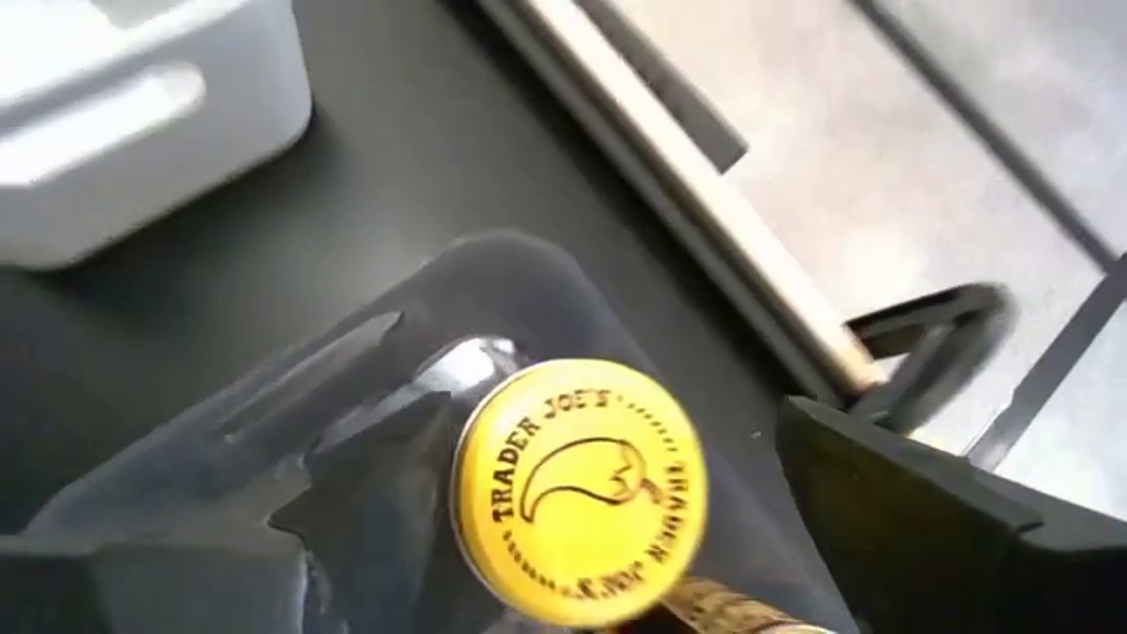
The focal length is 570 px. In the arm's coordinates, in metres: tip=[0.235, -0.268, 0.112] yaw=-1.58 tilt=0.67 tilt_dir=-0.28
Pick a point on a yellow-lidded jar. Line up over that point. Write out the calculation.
Yellow-lidded jar: at (581, 499)
Going straight down, the gripper lands at: (535, 453)
Offset right in the picture ≈ -0.012 m, ignoring height (the point only appears right of the landing spot because of the viewpoint)
Offset up in the picture ≈ -0.015 m
Picture right, in the arm's axes = (cos(yaw), sin(yaw)) = (cos(-1.58), sin(-1.58)) = (-0.009, -1.000)
Picture up, in the arm's axes = (-sin(yaw), cos(yaw)) = (1.000, -0.009)
Move = offset right × picture right + offset up × picture up = -0.012 × (-0.009, -1.000) + (-0.015) × (1.000, -0.009) = (-0.015, 0.012) m
New position = tip + move = (0.235, -0.268) + (-0.015, 0.012) = (0.220, -0.256) m
Length of the move = √((-0.015)² + 0.012²) = 0.019 m
Lined up before the move (within 0.02 m)? 0.019 < 0.02, so yes
